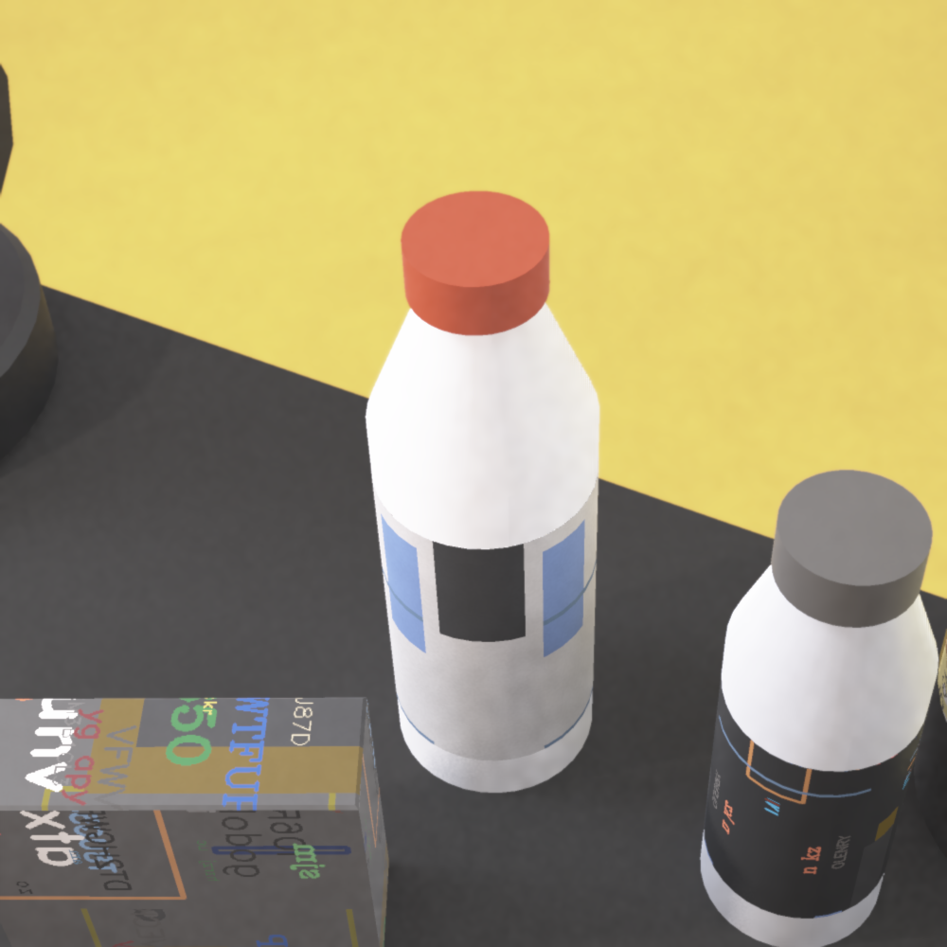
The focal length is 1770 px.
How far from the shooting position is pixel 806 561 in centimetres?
34.0

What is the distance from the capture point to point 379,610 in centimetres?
50.1

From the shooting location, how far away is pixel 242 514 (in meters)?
0.53

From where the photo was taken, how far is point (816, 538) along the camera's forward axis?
1.128ft

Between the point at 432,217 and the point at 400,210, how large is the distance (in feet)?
4.80

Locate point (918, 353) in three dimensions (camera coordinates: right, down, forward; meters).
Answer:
(0.411, -0.111, 1.638)

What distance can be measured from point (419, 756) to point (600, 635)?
0.06 m

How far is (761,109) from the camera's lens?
6.236 feet

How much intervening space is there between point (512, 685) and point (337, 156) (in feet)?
4.93

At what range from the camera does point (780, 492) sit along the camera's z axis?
1.53 meters

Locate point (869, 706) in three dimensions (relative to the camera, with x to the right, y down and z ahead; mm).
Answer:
(80, 47, 357)

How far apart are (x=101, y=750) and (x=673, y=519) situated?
0.655 feet

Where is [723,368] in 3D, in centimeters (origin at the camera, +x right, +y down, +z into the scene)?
(23.1, -9.7, 163.3)

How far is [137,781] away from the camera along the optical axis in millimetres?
380

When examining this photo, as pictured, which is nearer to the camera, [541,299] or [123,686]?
[541,299]

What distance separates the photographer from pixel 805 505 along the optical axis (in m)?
0.35

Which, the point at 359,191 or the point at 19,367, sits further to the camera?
the point at 359,191

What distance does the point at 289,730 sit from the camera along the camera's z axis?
15.25 inches

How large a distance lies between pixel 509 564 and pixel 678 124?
1561 mm

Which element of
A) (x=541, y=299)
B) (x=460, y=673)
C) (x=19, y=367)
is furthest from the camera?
(x=19, y=367)

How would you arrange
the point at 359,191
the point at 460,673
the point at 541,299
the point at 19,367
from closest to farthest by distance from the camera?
the point at 541,299 → the point at 460,673 → the point at 19,367 → the point at 359,191

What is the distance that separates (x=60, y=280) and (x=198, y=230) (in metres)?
0.15

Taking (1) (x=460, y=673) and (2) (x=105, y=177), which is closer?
(1) (x=460, y=673)
